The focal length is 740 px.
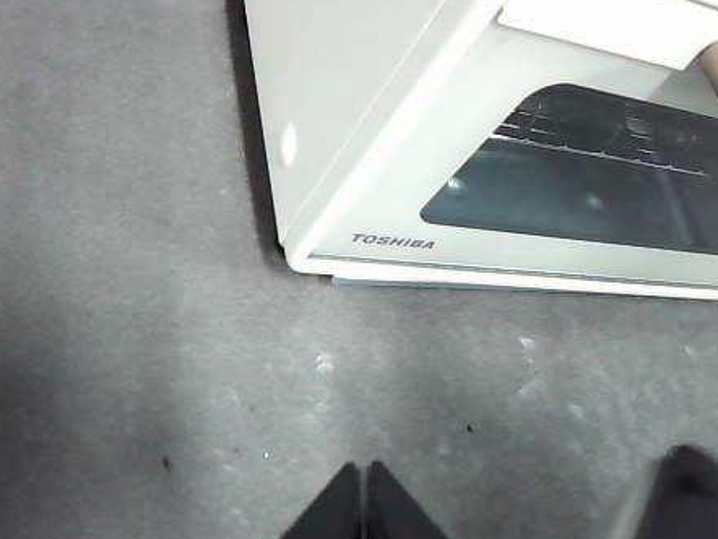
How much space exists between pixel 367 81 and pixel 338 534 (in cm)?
18.8

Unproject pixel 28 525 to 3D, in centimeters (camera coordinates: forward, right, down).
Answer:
(25.4, -11.4, 8.9)

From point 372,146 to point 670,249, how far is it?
199 mm

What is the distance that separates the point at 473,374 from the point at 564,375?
0.06 meters

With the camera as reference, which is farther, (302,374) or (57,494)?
(302,374)

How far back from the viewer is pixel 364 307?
0.36 metres

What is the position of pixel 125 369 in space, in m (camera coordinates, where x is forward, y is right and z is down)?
(0.296, -0.094, 0.040)

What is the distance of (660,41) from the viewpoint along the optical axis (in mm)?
227

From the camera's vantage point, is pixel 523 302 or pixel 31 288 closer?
pixel 31 288

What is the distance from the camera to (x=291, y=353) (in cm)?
33.4

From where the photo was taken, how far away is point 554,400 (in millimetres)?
389

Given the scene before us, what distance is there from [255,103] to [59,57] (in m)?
0.10

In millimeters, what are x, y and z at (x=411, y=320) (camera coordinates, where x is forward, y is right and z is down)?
(373, 27, 26)

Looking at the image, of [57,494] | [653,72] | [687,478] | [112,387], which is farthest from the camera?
[112,387]

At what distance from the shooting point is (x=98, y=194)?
1.085 feet

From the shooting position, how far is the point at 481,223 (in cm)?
31.7

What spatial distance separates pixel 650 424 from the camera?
411 millimetres

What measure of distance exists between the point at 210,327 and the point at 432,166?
0.404ft

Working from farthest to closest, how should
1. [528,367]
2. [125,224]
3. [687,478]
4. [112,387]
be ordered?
[528,367], [125,224], [112,387], [687,478]

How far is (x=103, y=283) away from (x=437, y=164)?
0.15m

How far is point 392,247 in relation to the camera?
32.4 cm

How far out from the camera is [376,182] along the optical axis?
0.27 metres

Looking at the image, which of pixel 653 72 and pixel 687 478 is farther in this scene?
pixel 653 72
